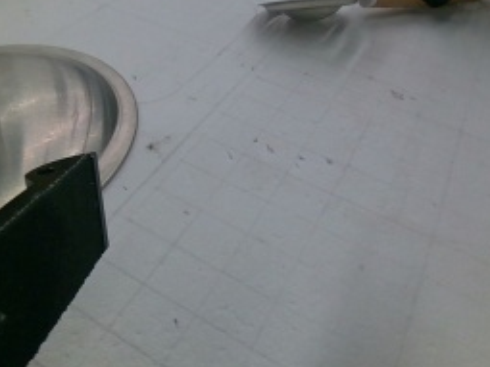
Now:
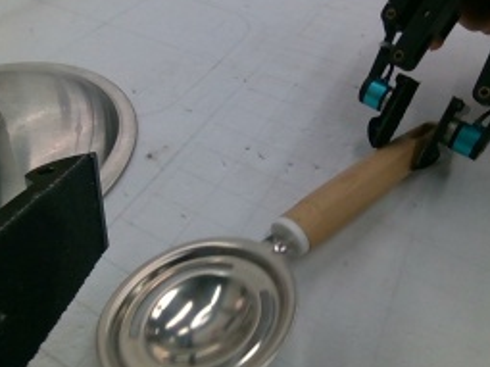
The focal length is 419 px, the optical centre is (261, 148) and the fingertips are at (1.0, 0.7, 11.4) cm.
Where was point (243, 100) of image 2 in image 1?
[250, 90]
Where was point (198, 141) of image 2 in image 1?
[203, 131]
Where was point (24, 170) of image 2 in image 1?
[16, 160]
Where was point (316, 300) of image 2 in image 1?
[330, 308]
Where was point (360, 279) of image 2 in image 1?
[377, 285]
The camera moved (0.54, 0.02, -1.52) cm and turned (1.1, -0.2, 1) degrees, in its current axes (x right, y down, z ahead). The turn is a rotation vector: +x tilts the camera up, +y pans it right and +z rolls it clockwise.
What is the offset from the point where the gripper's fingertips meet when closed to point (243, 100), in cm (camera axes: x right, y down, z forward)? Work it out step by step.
Match in image 1: (250, 90)
Lens distortion: small
Without the rotation = (250, 90) rotated by (-1.1, 0.2, -1) degrees = (251, 98)
Disparity in x = 251 - 243 = 8 px, too small to triangulate
Depth by eye ~ 26.2 cm
Right of the camera = (x - centre x) * depth / focal length = (243 - 261) * 26.2 / 419 = -1.1 cm
Down from the camera = (y - centre y) * depth / focal length = (100 - 148) * 26.2 / 419 = -3.0 cm
From the fingertips = (right, down, depth) - fingertips = (-1.1, -3.0, 26.2) - (1.0, 0.7, 11.4) = (-2.1, -3.7, 14.8) cm
Between the fingers? no
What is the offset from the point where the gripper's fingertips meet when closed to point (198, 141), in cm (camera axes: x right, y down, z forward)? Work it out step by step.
Match in image 1: (203, 131)
Lens distortion: small
Without the rotation = (203, 131) rotated by (-1.1, 0.2, -1) degrees = (204, 140)
Disparity in x = 204 - 198 = 6 px, too small to triangulate
Depth by eye ~ 23.4 cm
Right of the camera = (x - centre x) * depth / focal length = (198 - 261) * 23.4 / 419 = -3.5 cm
Down from the camera = (y - centre y) * depth / focal length = (141 - 148) * 23.4 / 419 = -0.4 cm
From the fingertips = (right, down, depth) - fingertips = (-3.5, -0.4, 23.4) - (1.0, 0.7, 11.4) = (-4.5, -1.1, 12.0) cm
Between the fingers? no
